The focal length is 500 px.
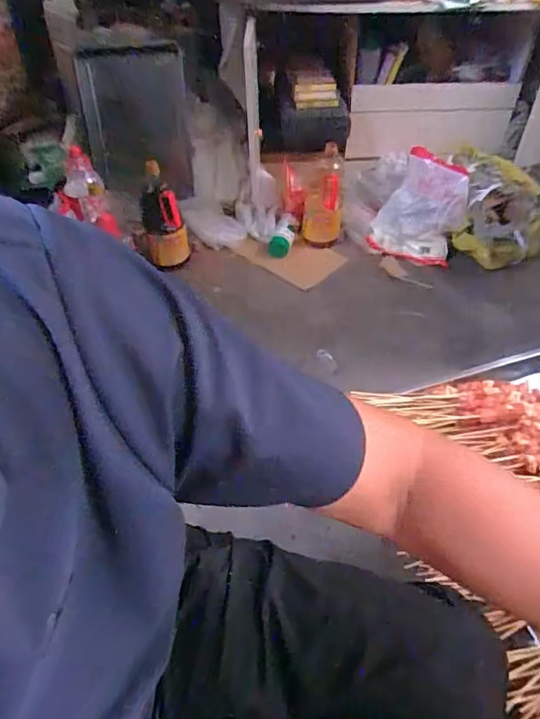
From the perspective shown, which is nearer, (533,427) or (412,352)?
(533,427)

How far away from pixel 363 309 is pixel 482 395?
663mm

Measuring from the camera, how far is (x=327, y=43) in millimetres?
1237

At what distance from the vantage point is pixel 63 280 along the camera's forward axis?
0.185m

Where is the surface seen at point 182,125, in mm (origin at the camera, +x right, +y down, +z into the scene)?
(-253, -681, 1463)

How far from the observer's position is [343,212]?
146.6 centimetres

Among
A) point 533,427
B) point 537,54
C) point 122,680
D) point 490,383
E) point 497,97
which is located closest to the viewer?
point 122,680

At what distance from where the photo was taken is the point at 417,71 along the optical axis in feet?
4.400

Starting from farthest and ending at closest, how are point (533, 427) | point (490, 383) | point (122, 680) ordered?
point (490, 383)
point (533, 427)
point (122, 680)

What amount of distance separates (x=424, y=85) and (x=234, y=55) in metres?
0.530

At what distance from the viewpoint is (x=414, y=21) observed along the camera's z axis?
3.970 feet

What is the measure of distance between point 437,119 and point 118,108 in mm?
936

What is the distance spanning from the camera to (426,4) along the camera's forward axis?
45.24 inches

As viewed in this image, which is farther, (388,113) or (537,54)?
(388,113)

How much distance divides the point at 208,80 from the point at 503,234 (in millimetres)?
876

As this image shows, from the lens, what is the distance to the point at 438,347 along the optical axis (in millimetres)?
1247

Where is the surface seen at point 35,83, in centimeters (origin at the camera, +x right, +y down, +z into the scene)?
(-67.6, -79.8, 145.6)

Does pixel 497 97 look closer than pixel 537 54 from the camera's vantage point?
No

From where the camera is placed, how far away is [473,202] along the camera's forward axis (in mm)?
1300

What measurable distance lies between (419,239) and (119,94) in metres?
0.958

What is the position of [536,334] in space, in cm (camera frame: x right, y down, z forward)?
(59.9, -5.6, 113.4)

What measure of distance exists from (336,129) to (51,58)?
0.825 m

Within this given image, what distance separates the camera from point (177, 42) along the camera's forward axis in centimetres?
131.9
